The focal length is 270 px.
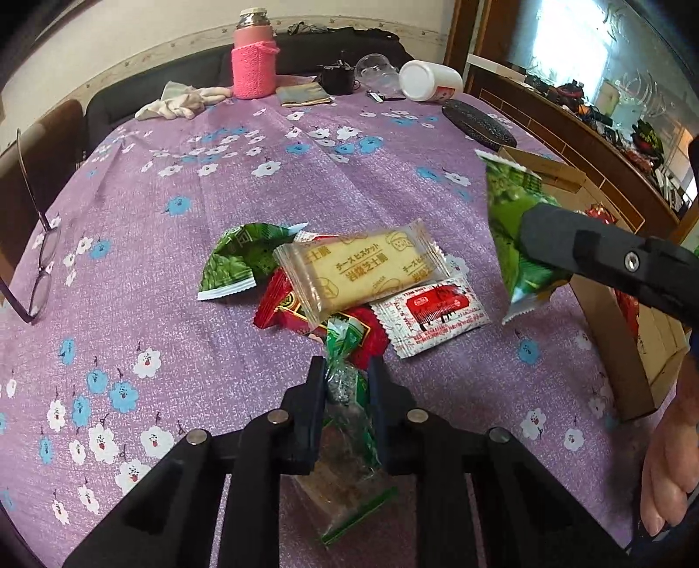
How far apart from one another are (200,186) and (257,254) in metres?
0.14

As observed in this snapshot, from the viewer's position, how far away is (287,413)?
79 millimetres

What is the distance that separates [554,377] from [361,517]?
142 millimetres

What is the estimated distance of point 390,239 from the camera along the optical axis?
0.490 ft

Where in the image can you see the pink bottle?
(254, 66)

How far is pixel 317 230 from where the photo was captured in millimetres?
181

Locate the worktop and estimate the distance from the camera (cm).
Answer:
(175, 184), 20.5 cm

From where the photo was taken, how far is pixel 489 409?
0.395 ft

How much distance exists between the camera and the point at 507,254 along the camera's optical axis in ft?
0.27

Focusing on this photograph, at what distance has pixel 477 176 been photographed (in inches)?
9.72

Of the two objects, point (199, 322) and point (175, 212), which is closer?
point (199, 322)

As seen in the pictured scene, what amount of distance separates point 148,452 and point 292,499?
78mm

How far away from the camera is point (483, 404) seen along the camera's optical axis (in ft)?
0.40

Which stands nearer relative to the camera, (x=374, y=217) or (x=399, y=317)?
(x=399, y=317)

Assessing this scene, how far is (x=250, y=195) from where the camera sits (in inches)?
7.79

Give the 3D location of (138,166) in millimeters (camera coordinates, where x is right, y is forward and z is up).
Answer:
(-255, 225, 155)

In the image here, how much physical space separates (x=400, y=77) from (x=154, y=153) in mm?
436

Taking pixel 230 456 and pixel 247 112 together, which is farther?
pixel 247 112

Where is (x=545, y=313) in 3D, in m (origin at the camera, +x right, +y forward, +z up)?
(0.143, 0.156, -0.014)
